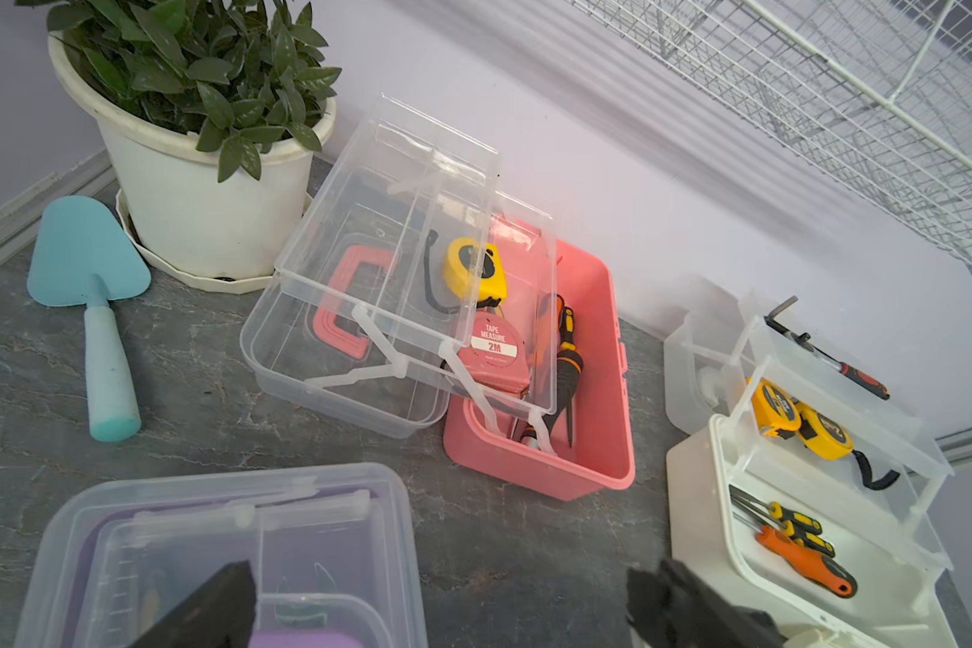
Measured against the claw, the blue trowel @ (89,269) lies left.
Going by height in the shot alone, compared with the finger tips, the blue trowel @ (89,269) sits higher.
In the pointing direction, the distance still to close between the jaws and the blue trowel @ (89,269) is 10in.
